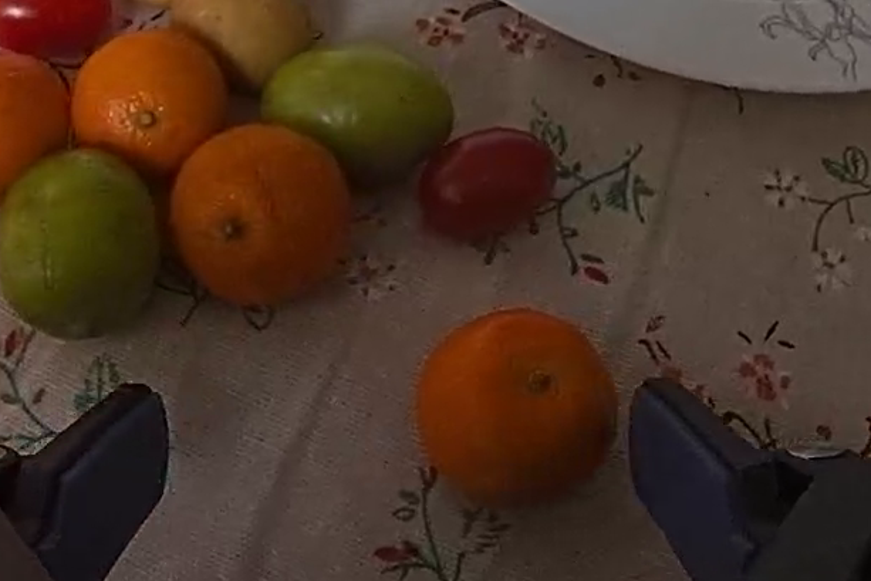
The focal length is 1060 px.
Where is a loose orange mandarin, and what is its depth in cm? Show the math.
Position in the image: (515, 404)
Endpoints: (423, 454), (606, 362)
Apparent span = sqrt((606 - 423)^2 + (454 - 362)^2) = 205 px
Real span: about 3.2 cm
Distance from the camera = focal length * real span / apparent span = 1060 * 3.2 / 205 = 16.5 cm
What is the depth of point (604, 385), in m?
0.164
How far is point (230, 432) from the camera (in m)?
0.174
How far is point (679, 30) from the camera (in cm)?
22.1
